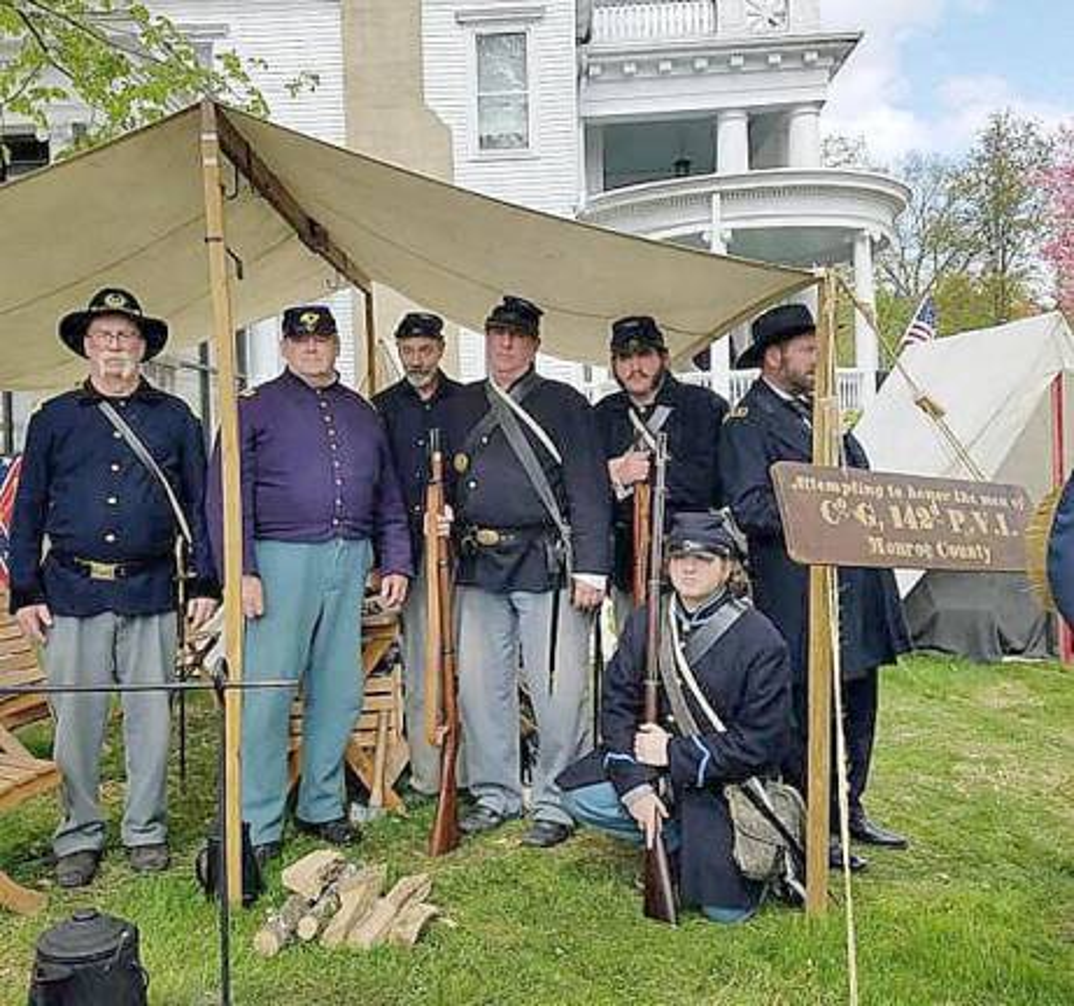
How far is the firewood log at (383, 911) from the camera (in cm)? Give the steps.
Edge pixels: (426, 873), (354, 948)
Physical size ~ 28.2 cm
Size in pixels = sqrt((426 - 354)**2 + (948 - 873)**2) = 104 px
Focal length ~ 1220 px
Distance = focal length * physical size / size in pixels = 1220 * 28.2 / 104 = 330.8 cm
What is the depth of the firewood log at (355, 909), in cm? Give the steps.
Edge pixels: (376, 864), (324, 946)
Physical size ~ 26.2 cm
Size in pixels = sqrt((376 - 324)**2 + (946 - 864)**2) = 97 px
Distance = focal length * physical size / size in pixels = 1220 * 26.2 / 97 = 329.5 cm
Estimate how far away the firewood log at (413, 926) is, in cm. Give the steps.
Edge pixels: (429, 902), (394, 944)
Physical size ~ 14.7 cm
Size in pixels = sqrt((429 - 394)**2 + (944 - 902)**2) = 55 px
Distance = focal length * physical size / size in pixels = 1220 * 14.7 / 55 = 326.1 cm
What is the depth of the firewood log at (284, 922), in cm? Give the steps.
Edge pixels: (303, 897), (259, 954)
Physical size ~ 18.9 cm
Size in pixels = sqrt((303 - 259)**2 + (954 - 897)**2) = 72 px
Distance = focal length * physical size / size in pixels = 1220 * 18.9 / 72 = 320.2 cm
